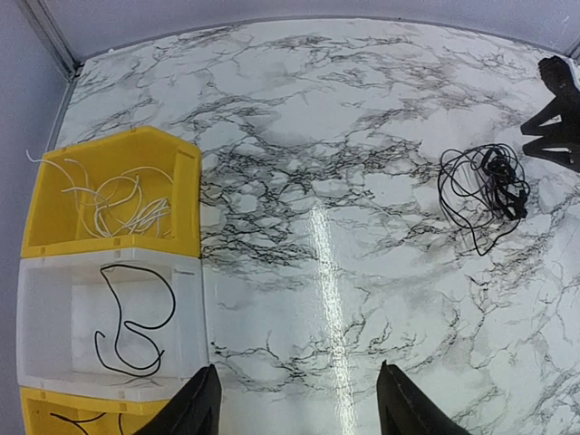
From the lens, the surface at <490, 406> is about 24 cm away.
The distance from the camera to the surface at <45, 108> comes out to 39 cm.
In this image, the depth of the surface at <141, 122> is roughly 36 cm.
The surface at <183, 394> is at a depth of 7 cm.
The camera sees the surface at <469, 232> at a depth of 31 cm.
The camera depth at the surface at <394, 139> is 35 cm.
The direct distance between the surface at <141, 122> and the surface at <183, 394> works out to 38 cm.
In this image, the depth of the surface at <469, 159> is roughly 35 cm.
